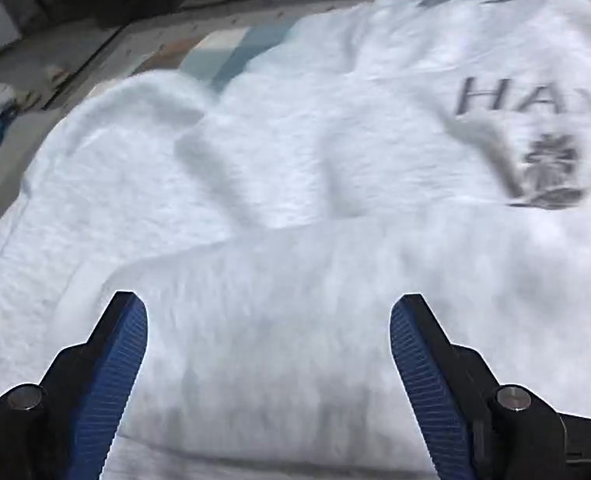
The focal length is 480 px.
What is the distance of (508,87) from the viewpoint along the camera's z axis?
240 mm

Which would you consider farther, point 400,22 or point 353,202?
point 400,22

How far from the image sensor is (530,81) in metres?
0.234

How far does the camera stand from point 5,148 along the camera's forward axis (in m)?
0.403

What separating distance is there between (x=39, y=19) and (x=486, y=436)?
7.961 ft

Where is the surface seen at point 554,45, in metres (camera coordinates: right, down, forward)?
(0.157, -0.110, 0.238)

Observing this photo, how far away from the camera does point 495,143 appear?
0.223 m

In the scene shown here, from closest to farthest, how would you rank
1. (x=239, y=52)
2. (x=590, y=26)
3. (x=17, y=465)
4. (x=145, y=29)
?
(x=17, y=465) → (x=590, y=26) → (x=239, y=52) → (x=145, y=29)

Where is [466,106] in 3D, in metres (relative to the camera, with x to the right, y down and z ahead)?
(0.097, -0.072, 0.247)

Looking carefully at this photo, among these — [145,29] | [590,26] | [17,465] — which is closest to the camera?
[17,465]

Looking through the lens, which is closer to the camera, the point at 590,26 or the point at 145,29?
the point at 590,26

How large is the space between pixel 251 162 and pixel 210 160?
2.6 centimetres

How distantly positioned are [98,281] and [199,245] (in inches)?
2.20

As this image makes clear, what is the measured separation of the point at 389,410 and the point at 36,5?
2.328m

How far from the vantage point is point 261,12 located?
1.381m

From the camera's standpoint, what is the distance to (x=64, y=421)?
7.0cm

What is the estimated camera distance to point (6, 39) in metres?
1.980

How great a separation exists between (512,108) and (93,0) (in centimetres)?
197.2

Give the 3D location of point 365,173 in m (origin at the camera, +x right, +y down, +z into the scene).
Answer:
(0.037, -0.035, 0.250)

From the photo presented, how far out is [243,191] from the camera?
25.5cm

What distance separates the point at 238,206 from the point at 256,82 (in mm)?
92

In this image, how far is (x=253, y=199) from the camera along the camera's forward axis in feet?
0.828
